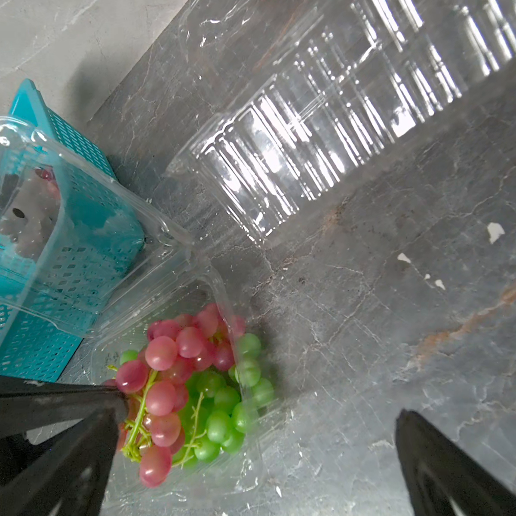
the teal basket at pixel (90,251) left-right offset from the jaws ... 17.6 cm to the left
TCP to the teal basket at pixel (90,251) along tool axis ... 20.4 cm
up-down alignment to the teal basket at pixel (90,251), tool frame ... 3.9 cm down
